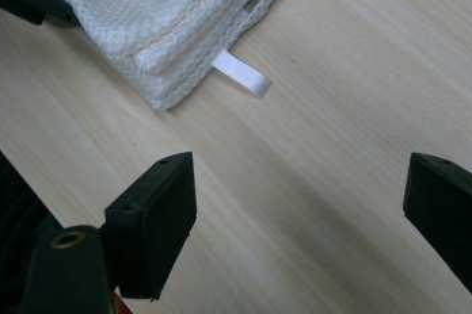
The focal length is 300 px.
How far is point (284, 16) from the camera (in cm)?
15.8
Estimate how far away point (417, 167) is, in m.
0.091
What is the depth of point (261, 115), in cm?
15.3
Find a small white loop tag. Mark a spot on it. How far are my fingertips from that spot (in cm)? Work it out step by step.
Where the fingertips would meet: pixel (298, 168), depth ≈ 11.2 cm
Small white loop tag: pixel (242, 73), depth ≈ 15.6 cm
Forward = object depth - fingertip depth = 15.6 - 11.2 = 4.4 cm
Right of the fingertips ≈ -2.6 cm
Down from the fingertips ≈ -4.8 cm
Straight-line distance = √(forward² + right² + down²) = √(4.4² + (-2.6)² + (-4.8)²) = 7.0 cm
